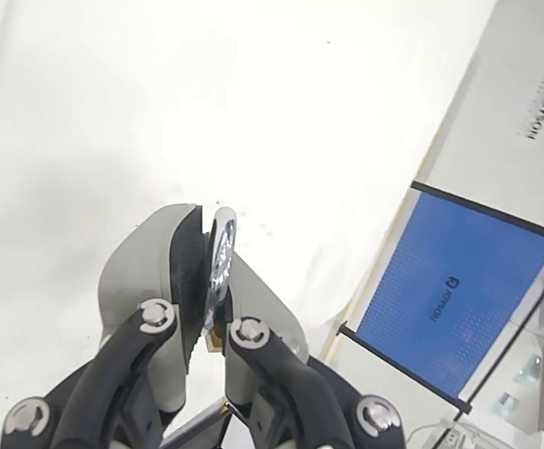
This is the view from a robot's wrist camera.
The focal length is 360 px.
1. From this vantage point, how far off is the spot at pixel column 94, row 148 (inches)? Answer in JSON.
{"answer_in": 5.3}
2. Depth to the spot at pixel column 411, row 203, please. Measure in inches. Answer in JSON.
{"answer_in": 124.3}
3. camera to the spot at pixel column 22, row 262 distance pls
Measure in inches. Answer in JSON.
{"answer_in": 5.2}
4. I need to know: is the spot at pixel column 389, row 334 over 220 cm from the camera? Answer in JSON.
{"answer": true}
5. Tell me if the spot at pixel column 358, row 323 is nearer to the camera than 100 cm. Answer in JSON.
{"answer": false}
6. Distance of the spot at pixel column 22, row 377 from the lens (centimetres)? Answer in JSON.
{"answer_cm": 15.6}
